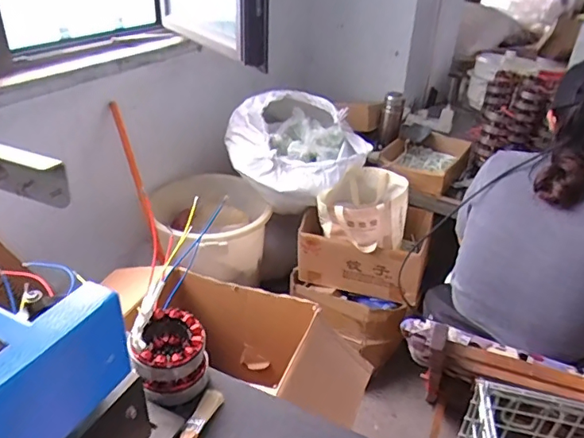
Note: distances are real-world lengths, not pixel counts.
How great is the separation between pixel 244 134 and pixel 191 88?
311mm

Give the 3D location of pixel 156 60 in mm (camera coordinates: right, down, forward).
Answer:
(-436, -507, 1607)

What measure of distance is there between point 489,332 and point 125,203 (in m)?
1.005

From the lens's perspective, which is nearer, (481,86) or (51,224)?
(51,224)

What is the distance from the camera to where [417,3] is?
1954mm

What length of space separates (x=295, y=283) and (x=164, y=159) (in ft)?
2.135

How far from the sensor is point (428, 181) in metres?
1.454

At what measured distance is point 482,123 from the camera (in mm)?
1549

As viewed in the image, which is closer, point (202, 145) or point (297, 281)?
point (297, 281)

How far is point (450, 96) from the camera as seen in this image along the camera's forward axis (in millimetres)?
2135

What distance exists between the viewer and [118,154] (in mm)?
1422

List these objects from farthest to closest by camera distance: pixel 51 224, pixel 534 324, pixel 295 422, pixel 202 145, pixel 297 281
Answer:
1. pixel 202 145
2. pixel 297 281
3. pixel 51 224
4. pixel 534 324
5. pixel 295 422

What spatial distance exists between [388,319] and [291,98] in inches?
28.84

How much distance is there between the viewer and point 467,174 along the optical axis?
1605mm

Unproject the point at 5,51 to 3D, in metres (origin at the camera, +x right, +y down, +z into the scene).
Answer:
(-0.711, -0.416, 1.237)

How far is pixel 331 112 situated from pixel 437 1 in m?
0.861

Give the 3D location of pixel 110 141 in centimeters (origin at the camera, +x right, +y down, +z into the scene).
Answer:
(-51.0, -21.7, 141.4)

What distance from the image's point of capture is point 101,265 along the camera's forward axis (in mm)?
1504

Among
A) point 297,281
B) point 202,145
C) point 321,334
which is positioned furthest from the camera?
point 202,145

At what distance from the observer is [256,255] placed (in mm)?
1620

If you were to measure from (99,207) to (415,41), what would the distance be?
4.585ft

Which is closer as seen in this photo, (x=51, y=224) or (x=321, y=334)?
(x=321, y=334)

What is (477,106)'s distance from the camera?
211.6cm
